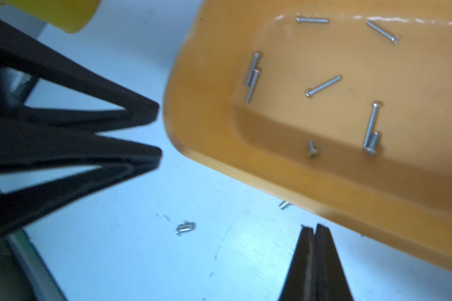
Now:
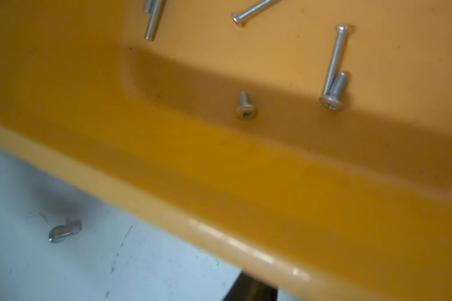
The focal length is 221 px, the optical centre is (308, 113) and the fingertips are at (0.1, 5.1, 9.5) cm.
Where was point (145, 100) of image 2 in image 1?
[244, 141]
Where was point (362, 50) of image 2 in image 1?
[388, 118]
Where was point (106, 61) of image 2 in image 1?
[223, 116]
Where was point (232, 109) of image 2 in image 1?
[303, 152]
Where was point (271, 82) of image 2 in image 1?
[329, 136]
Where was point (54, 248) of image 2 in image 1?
[176, 240]
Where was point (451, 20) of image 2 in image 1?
[445, 103]
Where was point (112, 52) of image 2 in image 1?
[225, 109]
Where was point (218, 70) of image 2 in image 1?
[294, 125]
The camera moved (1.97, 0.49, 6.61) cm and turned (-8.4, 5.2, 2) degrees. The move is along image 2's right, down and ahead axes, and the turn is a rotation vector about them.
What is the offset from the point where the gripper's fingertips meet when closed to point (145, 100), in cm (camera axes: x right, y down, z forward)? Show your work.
Match in image 1: (244, 141)
Lens distortion: small
Corrected for the turn = (244, 141) rotated by (8.4, -5.2, -2) degrees = (223, 111)
Parallax in x = 223 - 145 = 78 px
Pixels from centre = 223 - 308 = -85 px
Depth = (focal length · move right - pixels from centre · move ahead) / parallax = (221 · 1.97 - (-85) · 6.61) / 78 = (435.37 - (-561.85)) / 78 = 997.22 / 78 = 12.8 cm
Right of the camera = (x - centre x) · depth / focal length = (145 - 308) · 12.8 / 221 = -9.4 cm
Down from the camera = (y - centre y) · depth / focal length = (100 - 113) · 12.8 / 221 = -0.8 cm
From the fingertips = (right, down, depth) - fingertips = (-9.4, -0.8, 12.8) - (0.1, 5.1, 9.5) = (-9.5, -5.9, 3.3) cm
If I closed now, would that point be between the fingertips? no
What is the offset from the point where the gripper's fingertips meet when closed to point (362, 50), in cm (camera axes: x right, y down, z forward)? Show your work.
Match in image 1: (388, 118)
Lens distortion: small, but non-square pixels can throw off triangulation
Estimated depth ≈ 10.6 cm
Right of the camera ≈ 2.6 cm
Down from the camera ≈ -2.8 cm
From the fingertips = (right, down, depth) - fingertips = (2.6, -2.8, 10.6) - (0.1, 5.1, 9.5) = (2.5, -7.9, 1.1) cm
If I closed now, would that point be between the fingertips? no
